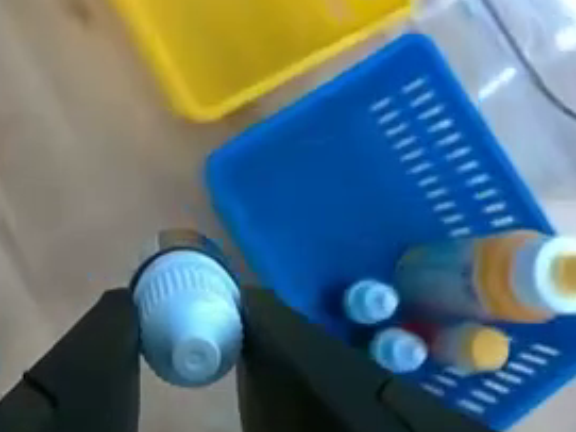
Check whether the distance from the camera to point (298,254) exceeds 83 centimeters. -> No
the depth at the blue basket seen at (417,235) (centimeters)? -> 36 centimeters
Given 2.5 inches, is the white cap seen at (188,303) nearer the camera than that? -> No
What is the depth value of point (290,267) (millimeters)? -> 332 millimeters
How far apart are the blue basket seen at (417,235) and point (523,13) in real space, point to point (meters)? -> 0.13 meters
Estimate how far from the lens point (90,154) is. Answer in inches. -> 12 inches
